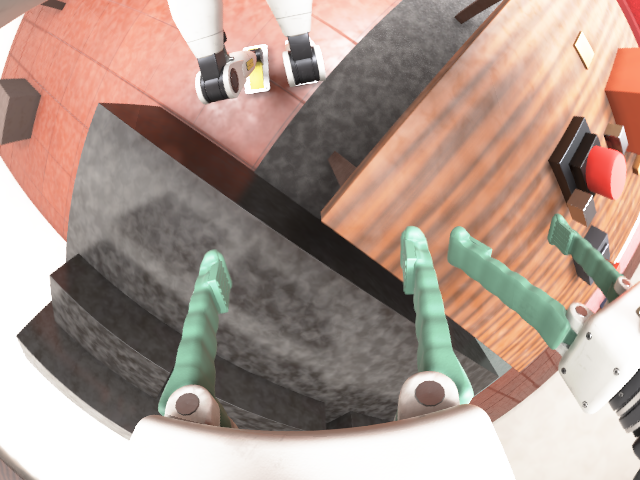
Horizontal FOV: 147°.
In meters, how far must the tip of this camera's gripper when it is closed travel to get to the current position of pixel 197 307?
0.09

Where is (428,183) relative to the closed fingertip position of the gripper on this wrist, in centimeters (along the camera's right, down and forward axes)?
(15.3, -9.0, 13.6)

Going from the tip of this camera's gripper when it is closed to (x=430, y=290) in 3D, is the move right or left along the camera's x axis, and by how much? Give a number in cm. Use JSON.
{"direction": "right", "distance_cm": 5.7}

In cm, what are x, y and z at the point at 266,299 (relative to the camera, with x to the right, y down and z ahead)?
(-18.2, 20.3, 82.3)

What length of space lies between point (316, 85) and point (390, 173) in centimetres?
83.2

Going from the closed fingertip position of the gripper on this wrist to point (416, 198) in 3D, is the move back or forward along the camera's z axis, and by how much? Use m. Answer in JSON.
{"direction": "forward", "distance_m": 0.145}

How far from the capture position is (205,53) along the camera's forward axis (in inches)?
15.80

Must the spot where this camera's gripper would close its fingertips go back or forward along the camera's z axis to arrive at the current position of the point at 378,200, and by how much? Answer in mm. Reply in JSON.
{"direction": "forward", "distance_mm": 146}

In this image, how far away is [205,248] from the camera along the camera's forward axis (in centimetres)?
74.4

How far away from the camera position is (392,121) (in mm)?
958

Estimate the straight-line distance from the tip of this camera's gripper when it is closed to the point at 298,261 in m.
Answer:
0.59

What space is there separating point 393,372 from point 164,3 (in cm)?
214.2

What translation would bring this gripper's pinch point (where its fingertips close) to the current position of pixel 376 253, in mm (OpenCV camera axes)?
(87, 7, 177)

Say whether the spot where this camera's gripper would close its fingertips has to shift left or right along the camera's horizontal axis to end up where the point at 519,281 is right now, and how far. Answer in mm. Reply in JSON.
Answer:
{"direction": "right", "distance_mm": 132}

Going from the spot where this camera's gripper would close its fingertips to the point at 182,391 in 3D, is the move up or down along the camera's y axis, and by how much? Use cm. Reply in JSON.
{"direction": "down", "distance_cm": 3.9}

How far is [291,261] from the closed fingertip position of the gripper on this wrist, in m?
0.60

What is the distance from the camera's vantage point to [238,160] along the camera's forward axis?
103.1cm

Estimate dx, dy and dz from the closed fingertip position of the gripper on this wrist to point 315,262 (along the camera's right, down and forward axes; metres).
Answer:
(-0.008, 0.056, 0.591)

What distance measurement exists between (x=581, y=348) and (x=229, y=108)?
1198 millimetres

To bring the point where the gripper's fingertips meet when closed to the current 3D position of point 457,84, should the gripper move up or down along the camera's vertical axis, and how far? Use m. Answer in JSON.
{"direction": "up", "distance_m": 0.222}
